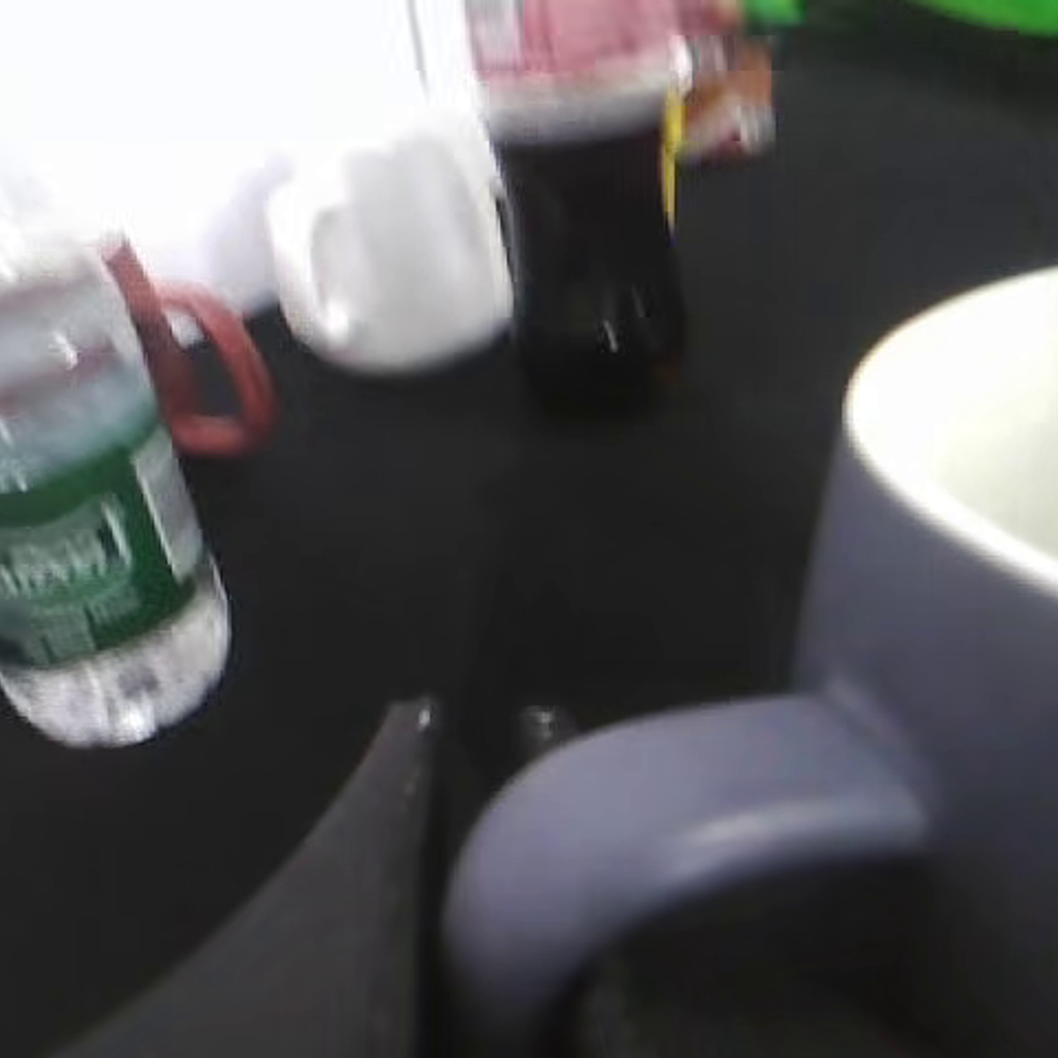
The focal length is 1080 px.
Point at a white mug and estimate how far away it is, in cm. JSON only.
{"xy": [389, 241], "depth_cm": 40.7}
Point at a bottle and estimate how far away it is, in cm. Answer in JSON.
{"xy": [40, 468], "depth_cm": 23.3}
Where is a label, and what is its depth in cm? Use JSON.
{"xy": [73, 563], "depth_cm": 24.4}
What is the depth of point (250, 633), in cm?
29.7
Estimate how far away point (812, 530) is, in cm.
29.5
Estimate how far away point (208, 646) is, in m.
0.278
